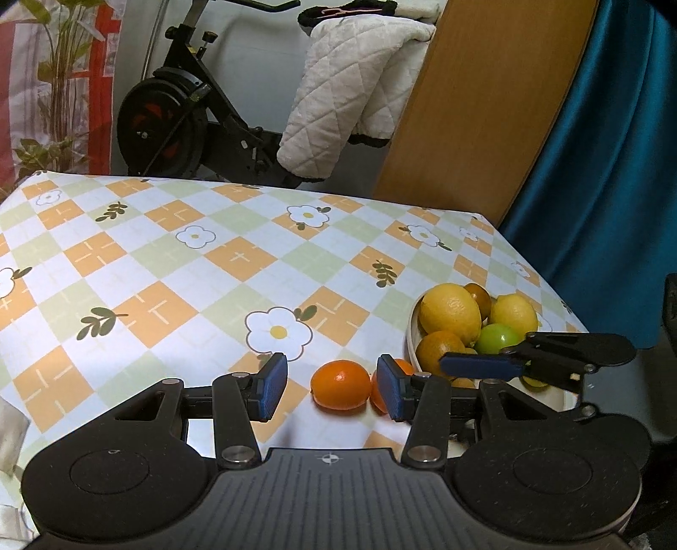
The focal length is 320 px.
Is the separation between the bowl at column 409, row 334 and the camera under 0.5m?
Yes
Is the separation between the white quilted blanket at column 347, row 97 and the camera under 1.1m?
Yes
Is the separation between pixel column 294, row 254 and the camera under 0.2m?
No
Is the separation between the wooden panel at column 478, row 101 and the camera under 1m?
Yes
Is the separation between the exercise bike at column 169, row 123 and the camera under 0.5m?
No
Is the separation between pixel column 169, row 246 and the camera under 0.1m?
No
